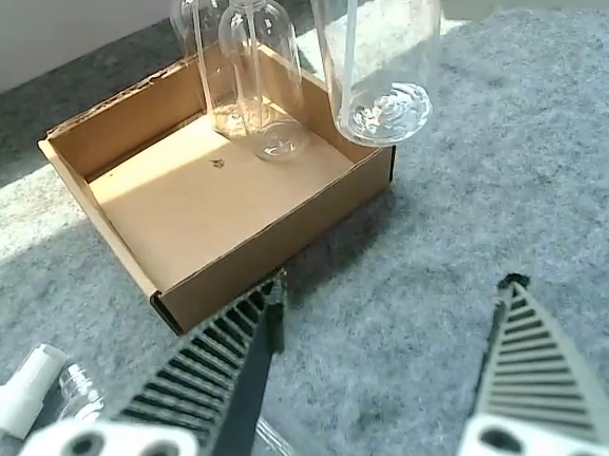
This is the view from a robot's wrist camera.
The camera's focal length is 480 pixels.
For this image, determine the depth of the surface at (x=577, y=318).
(1) 93mm (2) 224mm (3) 144mm
(2)
Depth estimate for the surface at (x=594, y=33), please.
(1) 212mm (2) 129mm (3) 79mm (4) 347mm
(4)
Distance, the surface at (x=429, y=380) to the surface at (x=375, y=232)?
(1) 84mm (2) 154mm
(1)
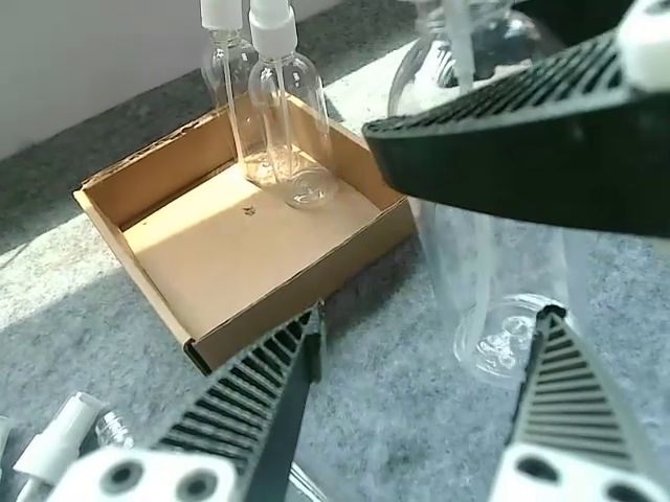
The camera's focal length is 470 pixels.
For this image, determine the depth of the surface at (x=300, y=22).
(1) 130mm (2) 925mm (3) 481mm (4) 250mm
(3)
Depth estimate for the surface at (x=4, y=403), please.
(1) 170mm (2) 256mm
(2)
Distance, the surface at (x=251, y=200) to the surface at (x=369, y=240)?
(1) 402mm (2) 107mm (3) 207mm
(2)
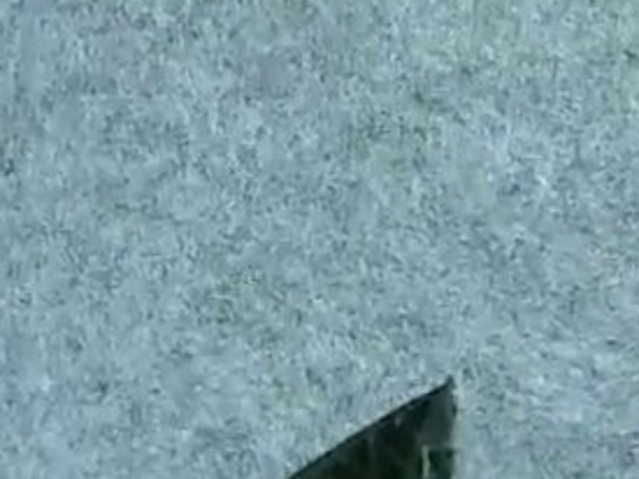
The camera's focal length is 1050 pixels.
For this image, determine the depth of the surface at (x=235, y=475).
(1) 215mm (2) 342mm (3) 543mm
(1)
Depth estimate for the surface at (x=75, y=277), please.
(1) 238mm (2) 102mm (3) 156mm (4) 67mm
(1)
Distance, the surface at (x=338, y=319) to the surface at (x=605, y=40)?
(1) 40mm (2) 74mm (3) 257mm (4) 138mm
(2)
